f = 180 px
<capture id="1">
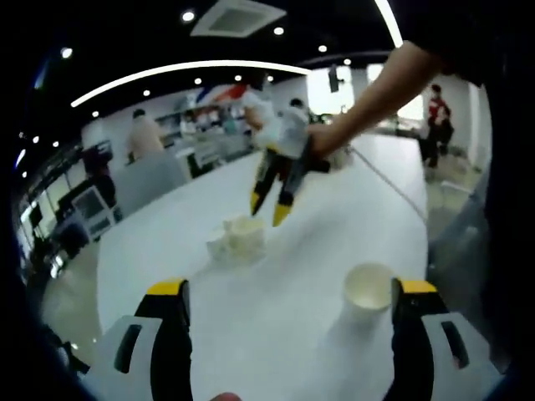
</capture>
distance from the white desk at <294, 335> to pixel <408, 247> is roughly thirty-two centimetres
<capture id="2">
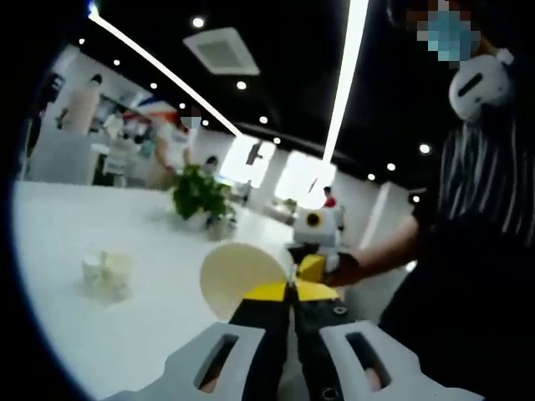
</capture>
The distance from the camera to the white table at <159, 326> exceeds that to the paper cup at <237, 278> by twelve centimetres.
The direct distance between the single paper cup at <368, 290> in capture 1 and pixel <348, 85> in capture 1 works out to five hundred eighty-five centimetres.
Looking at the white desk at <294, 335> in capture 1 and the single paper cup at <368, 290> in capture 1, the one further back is the white desk.
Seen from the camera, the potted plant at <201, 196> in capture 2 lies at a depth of seventy-four centimetres.
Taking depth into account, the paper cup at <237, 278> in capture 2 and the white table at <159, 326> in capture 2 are thirty-three centimetres apart.
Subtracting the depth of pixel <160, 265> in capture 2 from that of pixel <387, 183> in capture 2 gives four hundred thirty-two centimetres.
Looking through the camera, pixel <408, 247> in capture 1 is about thirty-four centimetres away.
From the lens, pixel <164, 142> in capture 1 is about three hundred seventy-four centimetres away.
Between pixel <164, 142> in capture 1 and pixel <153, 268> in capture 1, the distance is four hundred eighty-three centimetres.
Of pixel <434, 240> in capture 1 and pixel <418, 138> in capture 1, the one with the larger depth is pixel <418, 138> in capture 1.
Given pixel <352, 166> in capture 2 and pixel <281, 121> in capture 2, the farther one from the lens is pixel <352, 166> in capture 2.
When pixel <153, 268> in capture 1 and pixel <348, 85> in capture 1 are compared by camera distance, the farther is pixel <348, 85> in capture 1.
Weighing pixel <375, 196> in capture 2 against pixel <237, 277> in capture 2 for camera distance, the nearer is pixel <237, 277> in capture 2.
